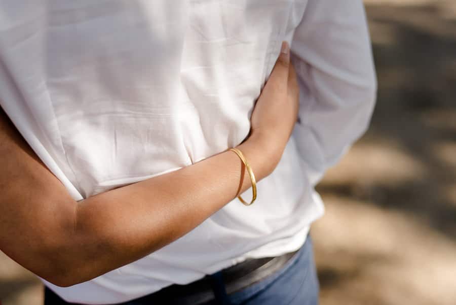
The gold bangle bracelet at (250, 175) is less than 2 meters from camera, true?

Yes

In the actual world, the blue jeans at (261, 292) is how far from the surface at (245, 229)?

The distance is about 0.099 meters.

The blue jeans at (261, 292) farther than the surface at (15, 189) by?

0.251 meters farther.

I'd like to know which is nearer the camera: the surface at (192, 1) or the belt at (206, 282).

The surface at (192, 1) is the nearer one.

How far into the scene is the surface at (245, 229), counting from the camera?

I'd say 0.999 meters.

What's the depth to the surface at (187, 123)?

0.914 meters or so.

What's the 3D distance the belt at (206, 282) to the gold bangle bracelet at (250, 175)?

About 0.163 meters apart.

